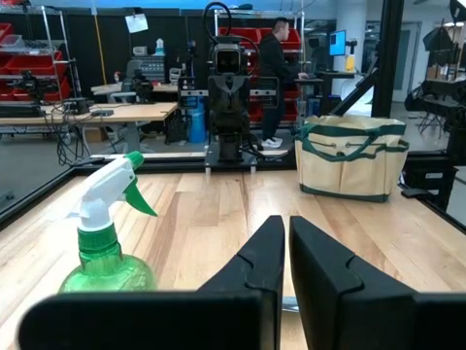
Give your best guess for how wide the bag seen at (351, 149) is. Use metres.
0.198 m
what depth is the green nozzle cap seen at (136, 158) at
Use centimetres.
29.6 cm
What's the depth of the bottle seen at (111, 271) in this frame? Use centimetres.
26.2 cm
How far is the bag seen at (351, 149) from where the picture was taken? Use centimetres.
55.2 cm
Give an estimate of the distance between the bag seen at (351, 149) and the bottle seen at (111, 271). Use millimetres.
428 mm
